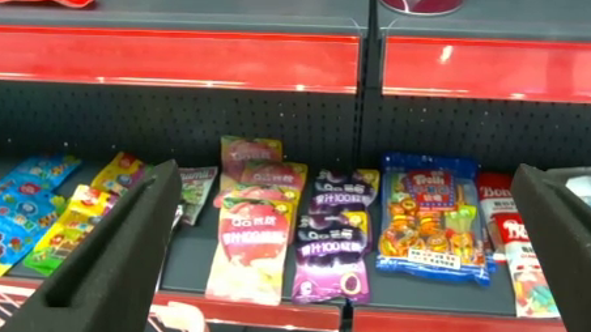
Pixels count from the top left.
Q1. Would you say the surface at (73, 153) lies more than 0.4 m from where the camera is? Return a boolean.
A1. true

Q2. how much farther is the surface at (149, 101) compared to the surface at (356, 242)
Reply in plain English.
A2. Roughly 0.126 m.

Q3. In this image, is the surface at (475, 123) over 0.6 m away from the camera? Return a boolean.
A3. true

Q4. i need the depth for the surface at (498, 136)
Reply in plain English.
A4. Approximately 0.732 m.

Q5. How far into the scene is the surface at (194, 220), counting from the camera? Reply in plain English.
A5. Its depth is about 0.714 m.

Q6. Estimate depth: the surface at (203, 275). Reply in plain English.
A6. 0.644 m.

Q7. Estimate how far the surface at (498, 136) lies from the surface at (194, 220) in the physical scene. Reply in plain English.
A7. I'd say 0.533 m.

